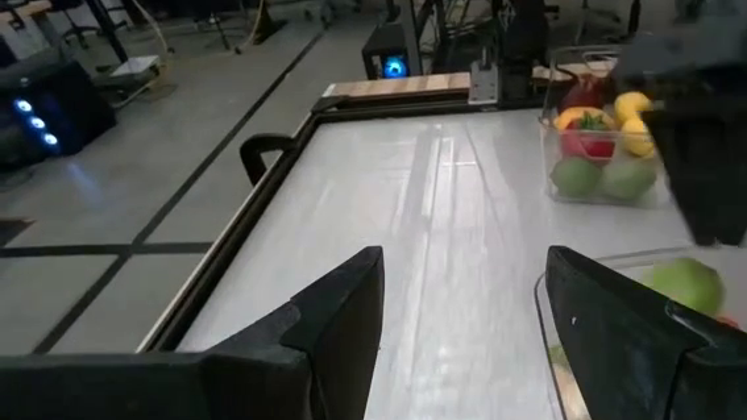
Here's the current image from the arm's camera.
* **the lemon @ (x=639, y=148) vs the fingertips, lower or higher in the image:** higher
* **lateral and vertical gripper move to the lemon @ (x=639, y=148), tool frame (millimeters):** 217 to the right; 53 down
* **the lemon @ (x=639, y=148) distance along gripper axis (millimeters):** 348
